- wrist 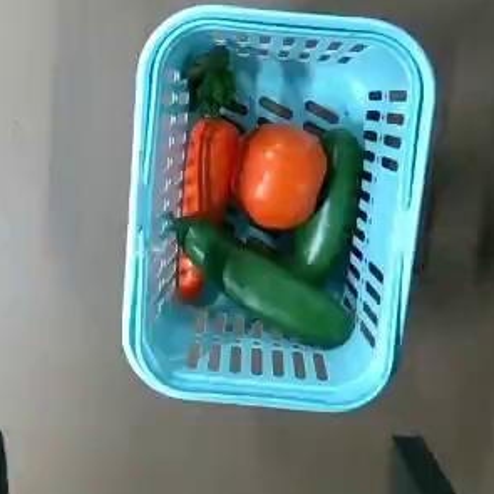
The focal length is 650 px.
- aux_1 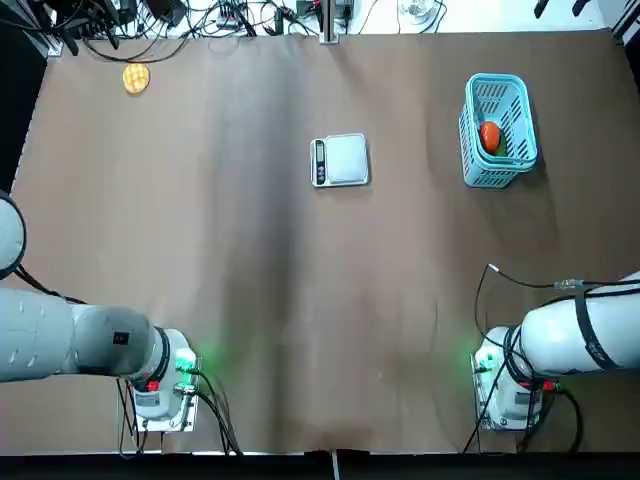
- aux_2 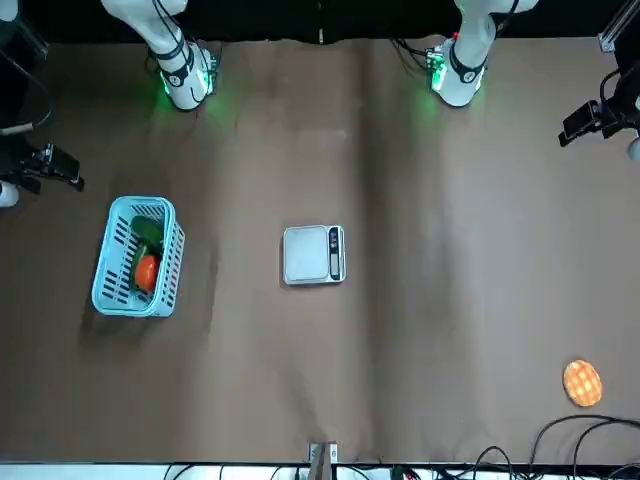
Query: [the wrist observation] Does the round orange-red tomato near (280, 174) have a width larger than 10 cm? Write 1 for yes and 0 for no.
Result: 0
